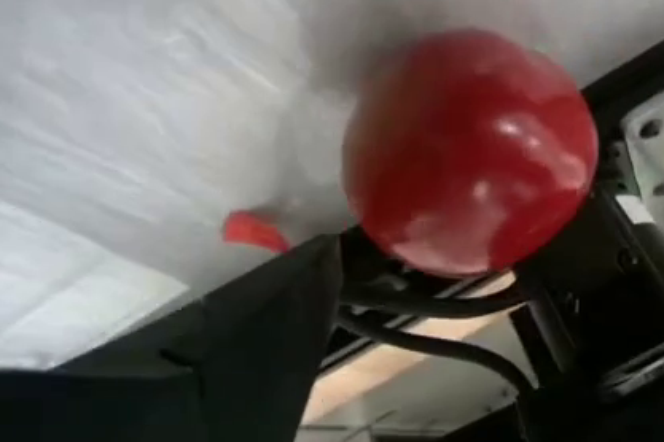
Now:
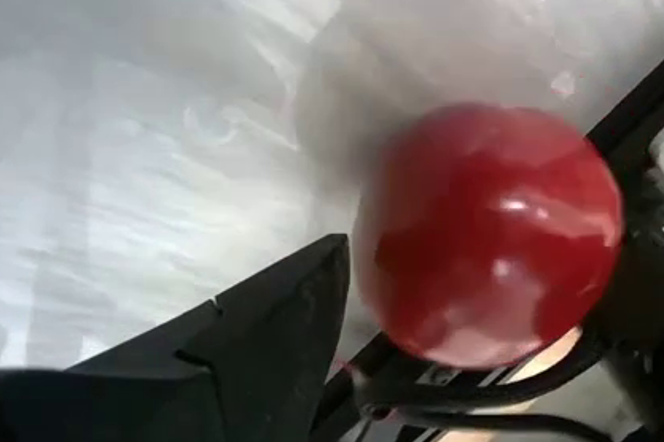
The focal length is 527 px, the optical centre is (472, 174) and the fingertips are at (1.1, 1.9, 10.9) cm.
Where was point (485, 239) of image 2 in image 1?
[476, 156]
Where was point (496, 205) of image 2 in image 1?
[494, 125]
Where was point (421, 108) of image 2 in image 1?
[433, 28]
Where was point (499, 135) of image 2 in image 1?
[507, 63]
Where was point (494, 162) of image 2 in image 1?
[500, 86]
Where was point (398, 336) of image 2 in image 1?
[373, 230]
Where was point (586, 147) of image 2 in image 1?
[579, 97]
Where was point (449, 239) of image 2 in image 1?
[443, 149]
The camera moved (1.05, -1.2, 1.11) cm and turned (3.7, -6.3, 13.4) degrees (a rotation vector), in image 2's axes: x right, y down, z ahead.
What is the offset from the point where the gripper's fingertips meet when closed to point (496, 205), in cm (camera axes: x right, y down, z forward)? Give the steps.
Match in image 1: (494, 125)
Lens distortion: small
Without the rotation = (494, 125) rotated by (-3.7, 6.3, -13.4) degrees = (544, 148)
Parallax in y = 148 - 205 = -57 px
Pixels from centre = 148 - 174 = -26 px
Depth = (focal length · move down - pixels from centre · move ahead) / parallax = (527 · (-1.2) - (-26) · 1.11) / (-57) = (-632.4 - (-28.86)) / (-57) = -603.54 / (-57) = 10.6 cm
Right of the camera = (x - centre x) · depth / focal length = (496 - 472) · 10.6 / 527 = 0.5 cm
Down from the camera = (y - centre y) · depth / focal length = (205 - 174) · 10.6 / 527 = 0.6 cm
From the fingertips = (right, down, depth) - fingertips = (0.5, 0.6, 10.6) - (1.1, 1.9, 10.9) = (-0.6, -1.3, -0.3) cm
Between the fingers? maybe
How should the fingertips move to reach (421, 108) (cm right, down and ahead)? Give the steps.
Match in image 1: (433, 28)
Lens distortion: small
Without the rotation = (433, 28) rotated by (-3.7, 6.3, -13.4) degrees = (462, 70)
Parallax in x = 462 - 421 = 41 px
Pixels from centre = 462 - 472 = -10 px
Depth = (focal length · move right - pixels from centre · move ahead) / parallax = (527 · 1.05 - (-10) · 1.11) / 41 = (553.35 - (-11.1)) / 41 = 564.45 / 41 = 13.8 cm
Right of the camera = (x - centre x) · depth / focal length = (421 - 472) · 13.8 / 527 = -1.3 cm
Down from the camera = (y - centre y) · depth / focal length = (108 - 174) · 13.8 / 527 = -1.7 cm
From the fingertips = (right, down, depth) - fingertips = (-1.3, -1.7, 13.8) - (1.1, 1.9, 10.9) = (-2.4, -3.6, 2.9) cm
Between the fingers? no
